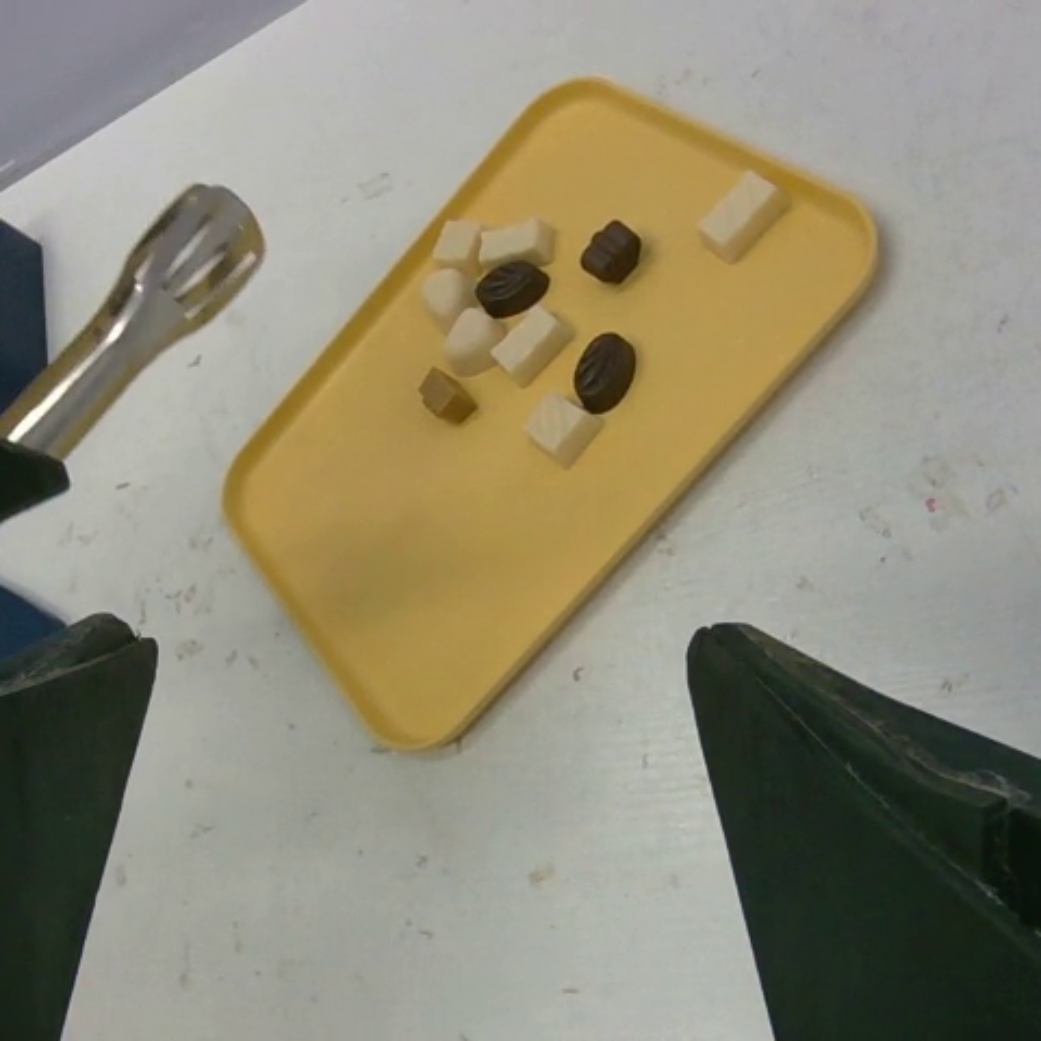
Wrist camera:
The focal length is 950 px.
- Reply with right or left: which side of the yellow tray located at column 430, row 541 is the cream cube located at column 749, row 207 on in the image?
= right
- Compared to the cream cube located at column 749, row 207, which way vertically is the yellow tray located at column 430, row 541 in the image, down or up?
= down
